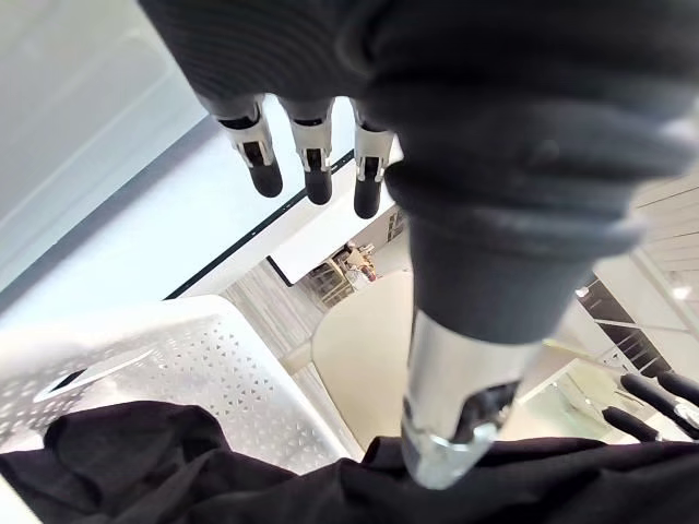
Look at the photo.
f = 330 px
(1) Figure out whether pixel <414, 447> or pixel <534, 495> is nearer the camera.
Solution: pixel <414, 447>
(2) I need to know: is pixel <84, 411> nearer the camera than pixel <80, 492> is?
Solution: no
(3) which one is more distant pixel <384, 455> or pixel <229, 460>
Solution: pixel <229, 460>
